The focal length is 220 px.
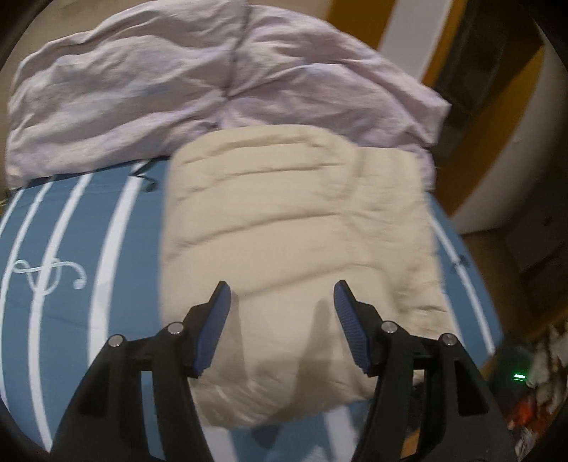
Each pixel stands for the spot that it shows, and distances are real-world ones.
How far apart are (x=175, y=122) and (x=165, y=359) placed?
0.400 meters

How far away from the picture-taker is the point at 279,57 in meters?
0.299

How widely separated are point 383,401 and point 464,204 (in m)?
1.798

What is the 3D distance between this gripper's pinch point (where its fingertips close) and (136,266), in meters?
0.214

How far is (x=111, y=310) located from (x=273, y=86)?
436 mm

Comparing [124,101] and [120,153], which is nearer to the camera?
[124,101]

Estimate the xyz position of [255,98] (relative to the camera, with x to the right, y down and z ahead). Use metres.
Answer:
(-0.054, -0.256, 0.362)

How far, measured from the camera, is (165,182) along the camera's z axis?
13.15 inches

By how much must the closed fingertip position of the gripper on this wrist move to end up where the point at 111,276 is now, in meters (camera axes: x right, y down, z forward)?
(-0.220, 0.022, 0.082)

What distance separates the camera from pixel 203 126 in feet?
1.212

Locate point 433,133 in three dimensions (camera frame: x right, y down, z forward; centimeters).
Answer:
(44.2, -28.8, 48.2)

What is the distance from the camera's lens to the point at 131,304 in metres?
0.202

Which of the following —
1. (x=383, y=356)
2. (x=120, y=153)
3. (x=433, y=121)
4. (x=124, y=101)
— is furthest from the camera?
(x=433, y=121)

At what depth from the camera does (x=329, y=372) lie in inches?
4.42

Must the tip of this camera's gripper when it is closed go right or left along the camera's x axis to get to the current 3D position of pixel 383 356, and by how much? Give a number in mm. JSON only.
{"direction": "right", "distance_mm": 35}

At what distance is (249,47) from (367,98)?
9.84 inches

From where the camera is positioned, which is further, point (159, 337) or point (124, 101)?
point (124, 101)

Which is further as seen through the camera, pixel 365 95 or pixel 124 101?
pixel 365 95

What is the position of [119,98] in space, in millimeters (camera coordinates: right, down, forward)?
(-302, -246, 257)

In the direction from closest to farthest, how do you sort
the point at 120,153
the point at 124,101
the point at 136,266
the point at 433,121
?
1. the point at 136,266
2. the point at 124,101
3. the point at 120,153
4. the point at 433,121

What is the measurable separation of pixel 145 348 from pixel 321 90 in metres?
0.433

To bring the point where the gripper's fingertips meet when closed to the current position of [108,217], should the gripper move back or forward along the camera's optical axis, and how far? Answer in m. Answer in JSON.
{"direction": "forward", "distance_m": 0.132}

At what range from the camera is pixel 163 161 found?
1.205 feet

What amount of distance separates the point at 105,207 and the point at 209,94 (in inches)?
11.08

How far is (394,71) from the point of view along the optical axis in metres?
0.361

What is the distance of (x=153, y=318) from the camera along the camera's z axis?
0.201m

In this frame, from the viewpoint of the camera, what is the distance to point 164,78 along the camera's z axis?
0.270m
